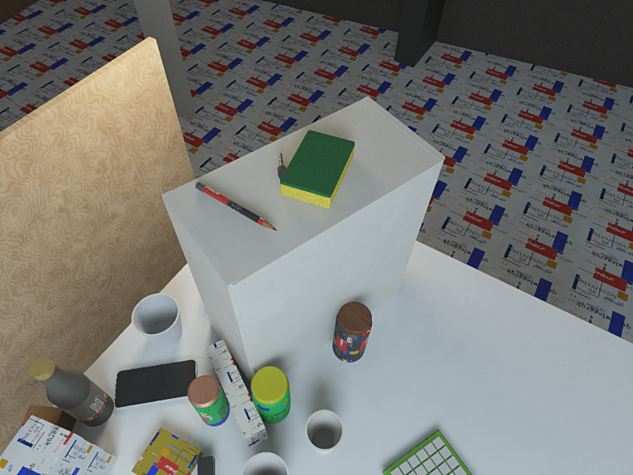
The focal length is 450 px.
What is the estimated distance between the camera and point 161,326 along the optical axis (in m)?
0.941

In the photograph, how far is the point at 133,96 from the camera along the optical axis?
1123 mm

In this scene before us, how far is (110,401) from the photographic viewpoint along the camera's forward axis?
0.834 m

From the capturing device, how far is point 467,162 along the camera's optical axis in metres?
2.533

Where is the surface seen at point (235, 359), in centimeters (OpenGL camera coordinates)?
(-16.2, -24.2, -89.5)

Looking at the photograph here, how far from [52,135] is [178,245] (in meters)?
0.676

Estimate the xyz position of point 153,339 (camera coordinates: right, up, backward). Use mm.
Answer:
(-312, -195, -861)

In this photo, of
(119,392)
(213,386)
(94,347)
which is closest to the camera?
(213,386)

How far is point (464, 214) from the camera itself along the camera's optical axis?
2312 mm

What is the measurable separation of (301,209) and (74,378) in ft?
1.525

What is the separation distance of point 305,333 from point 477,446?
0.378 meters

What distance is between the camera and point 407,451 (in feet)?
2.673

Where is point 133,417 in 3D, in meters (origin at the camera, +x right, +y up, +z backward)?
(-0.342, -0.336, -0.837)

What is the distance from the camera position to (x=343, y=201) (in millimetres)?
622

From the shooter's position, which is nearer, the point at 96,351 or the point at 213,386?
the point at 213,386

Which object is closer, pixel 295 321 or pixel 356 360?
pixel 295 321

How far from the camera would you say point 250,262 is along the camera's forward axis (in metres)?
0.560

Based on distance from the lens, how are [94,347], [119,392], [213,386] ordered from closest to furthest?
[213,386] < [119,392] < [94,347]

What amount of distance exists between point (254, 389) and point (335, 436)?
18.3 centimetres

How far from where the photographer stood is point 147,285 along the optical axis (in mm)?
1541

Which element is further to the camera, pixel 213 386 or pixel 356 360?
pixel 356 360

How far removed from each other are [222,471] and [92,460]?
0.213 m

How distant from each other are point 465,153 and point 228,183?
7.266 ft
